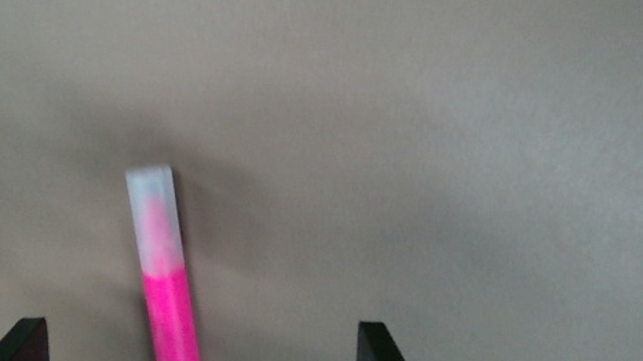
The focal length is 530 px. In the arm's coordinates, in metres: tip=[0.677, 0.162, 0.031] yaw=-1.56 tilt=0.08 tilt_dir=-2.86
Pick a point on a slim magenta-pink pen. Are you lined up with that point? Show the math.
Slim magenta-pink pen: pixel (170, 332)
Where the gripper would land: (212, 291)
Error right in the image: about -0.014 m
Error up in the image: about -0.011 m
Image right, in the arm's axes = (cos(yaw), sin(yaw)) = (cos(-1.56), sin(-1.56)) = (0.011, -1.000)
Image up, in the arm's axes = (-sin(yaw), cos(yaw)) = (1.000, 0.011)
Move = error right * image right + error up * image up = -0.014 * (0.011, -1.000) + (-0.011) * (1.000, 0.011) = (-0.011, 0.014) m
New position = tip + move = (0.677, 0.162) + (-0.011, 0.014) = (0.666, 0.176) m
Distance to move = sqrt((-0.011)^2 + 0.014^2) = 0.018 m
Lined up (within 0.02 m)? 0.018 < 0.02, so yes
